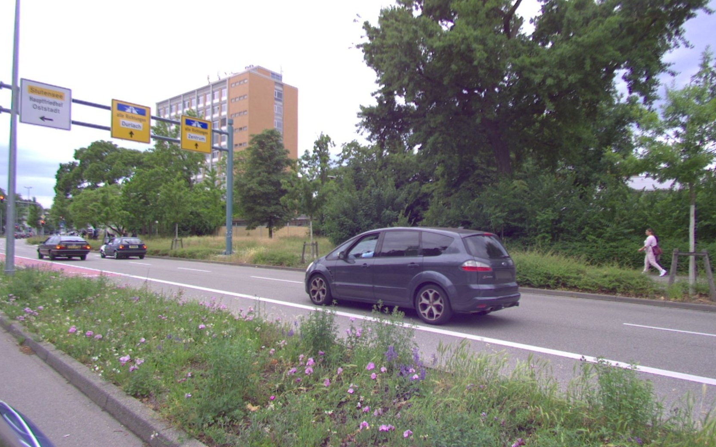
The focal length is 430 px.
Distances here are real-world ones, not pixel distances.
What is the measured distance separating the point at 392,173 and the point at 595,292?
1189 inches

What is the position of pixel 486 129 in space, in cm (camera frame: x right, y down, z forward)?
(687, -490, 2280)

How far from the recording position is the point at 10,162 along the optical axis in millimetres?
12928

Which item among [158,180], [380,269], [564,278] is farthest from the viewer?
[158,180]

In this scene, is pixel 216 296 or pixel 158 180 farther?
pixel 158 180

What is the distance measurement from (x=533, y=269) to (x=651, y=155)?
653 cm

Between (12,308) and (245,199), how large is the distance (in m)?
34.5

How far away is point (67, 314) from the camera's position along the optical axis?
22.5 feet

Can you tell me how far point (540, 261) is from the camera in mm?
6255

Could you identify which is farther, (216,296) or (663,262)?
(663,262)

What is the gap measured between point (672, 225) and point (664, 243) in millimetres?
688

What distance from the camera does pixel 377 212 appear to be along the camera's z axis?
3201cm

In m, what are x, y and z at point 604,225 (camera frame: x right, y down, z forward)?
(10.11, 0.07, 17.35)

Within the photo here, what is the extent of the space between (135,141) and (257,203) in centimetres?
2378

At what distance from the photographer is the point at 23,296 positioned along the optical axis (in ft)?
24.8

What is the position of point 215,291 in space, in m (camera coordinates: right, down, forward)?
(-3.71, 1.72, 11.38)

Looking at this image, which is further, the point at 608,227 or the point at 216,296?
the point at 608,227

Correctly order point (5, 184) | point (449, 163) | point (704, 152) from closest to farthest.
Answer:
point (704, 152), point (5, 184), point (449, 163)

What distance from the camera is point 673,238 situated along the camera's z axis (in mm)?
15302

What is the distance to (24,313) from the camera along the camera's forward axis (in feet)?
21.9

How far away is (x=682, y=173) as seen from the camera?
9.48m

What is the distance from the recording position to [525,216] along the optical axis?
19.6 m

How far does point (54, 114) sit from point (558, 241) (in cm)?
2175
